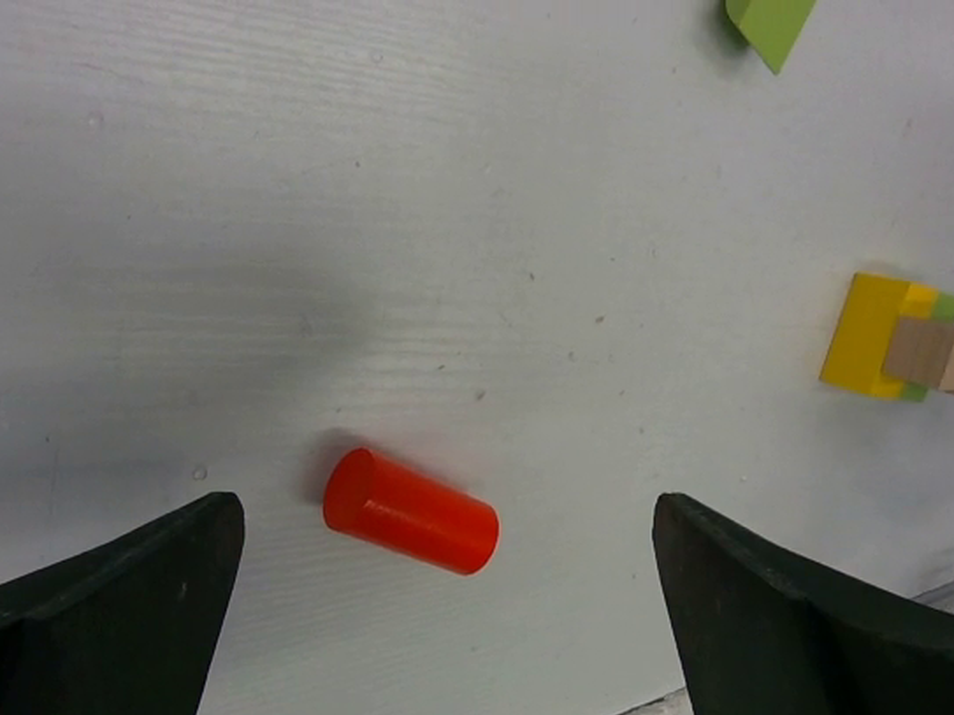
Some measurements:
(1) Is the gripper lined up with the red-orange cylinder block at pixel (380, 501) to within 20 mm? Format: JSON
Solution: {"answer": false}
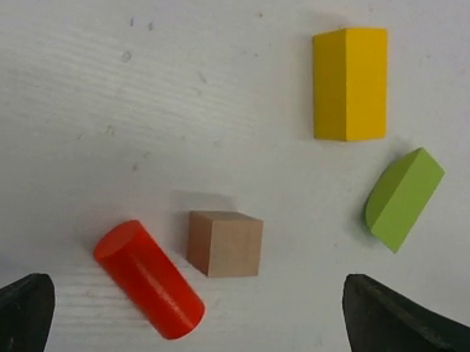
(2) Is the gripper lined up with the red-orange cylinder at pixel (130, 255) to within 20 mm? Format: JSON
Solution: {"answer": false}
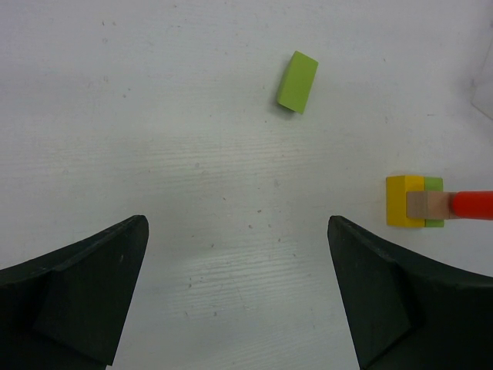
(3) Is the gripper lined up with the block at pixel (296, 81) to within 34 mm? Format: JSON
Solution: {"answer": false}
